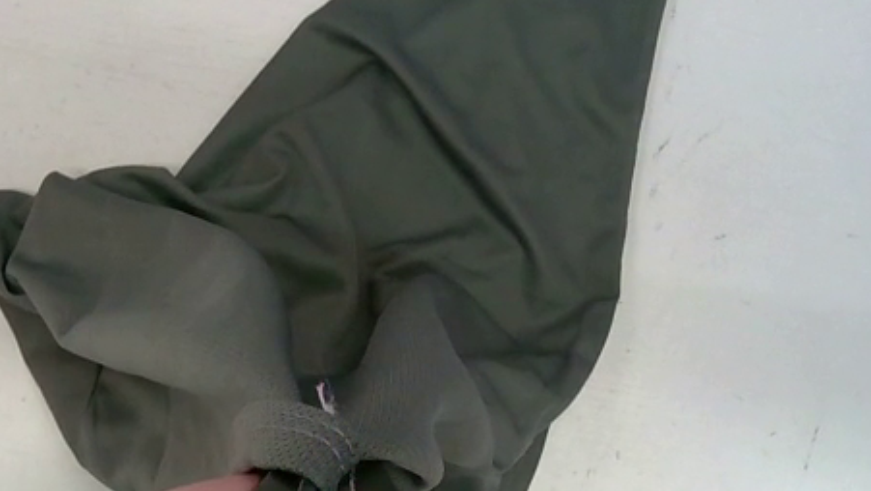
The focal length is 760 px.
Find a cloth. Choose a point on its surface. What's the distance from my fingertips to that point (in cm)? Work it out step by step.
Where the fingertips would meet: at (335, 444), depth ≈ 14.9 cm
Cloth: at (394, 223), depth ≈ 40.8 cm
Forward = object depth - fingertip depth = 40.8 - 14.9 = 25.9 cm
Right of the fingertips ≈ 2.1 cm
Down from the fingertips ≈ -9.0 cm
Distance = √(forward² + right² + down²) = √(25.9² + 2.1² + (-9.0)²) = 27.5 cm
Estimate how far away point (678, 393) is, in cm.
41.5
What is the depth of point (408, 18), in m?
0.411
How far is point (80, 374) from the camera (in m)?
0.384
